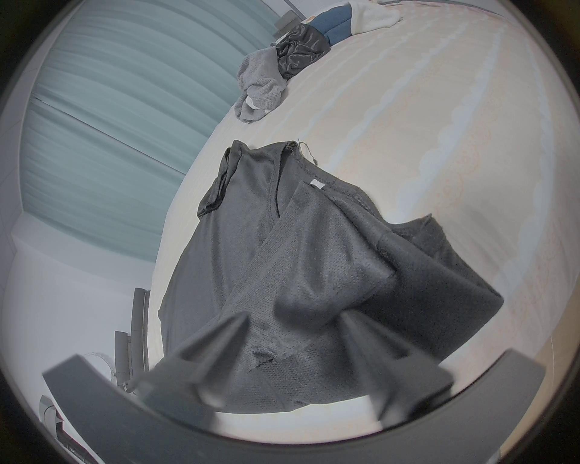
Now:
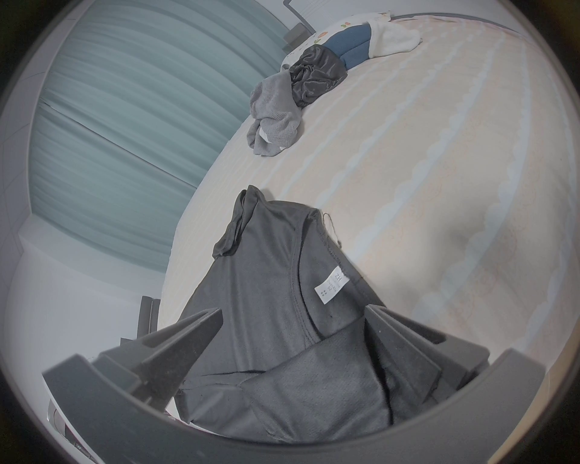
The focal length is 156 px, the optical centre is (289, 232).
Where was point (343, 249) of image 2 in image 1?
[319, 165]
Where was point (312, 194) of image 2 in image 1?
[291, 135]
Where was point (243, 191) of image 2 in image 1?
[228, 149]
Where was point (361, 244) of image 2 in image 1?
[335, 157]
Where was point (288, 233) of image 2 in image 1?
[268, 169]
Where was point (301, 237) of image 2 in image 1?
[279, 165]
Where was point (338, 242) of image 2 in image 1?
[314, 161]
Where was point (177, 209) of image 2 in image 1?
[167, 197]
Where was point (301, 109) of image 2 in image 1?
[286, 80]
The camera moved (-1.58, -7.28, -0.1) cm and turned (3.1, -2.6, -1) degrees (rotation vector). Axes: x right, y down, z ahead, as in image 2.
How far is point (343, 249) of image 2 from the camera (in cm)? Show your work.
Same point in image 1: (319, 165)
Lens distortion: small
With the camera's turn undone = (319, 165) rotated by (-3.1, 2.6, 1) degrees = (327, 175)
Disparity in y = 175 - 249 = -74 px
Pixels from centre = 175 - 232 = -57 px
Depth = (focal length * move down - pixels from centre * move ahead) / disparity = (156 * (-7.28) - (-57) * (-0.1)) / (-74) = (-1135.68 - 5.7) / (-74) = -1141.38 / (-74) = 15.4 cm
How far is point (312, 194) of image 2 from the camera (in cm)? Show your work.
Same point in image 1: (291, 135)
Lens distortion: too large to triangulate
Depth ~ 20.3 cm
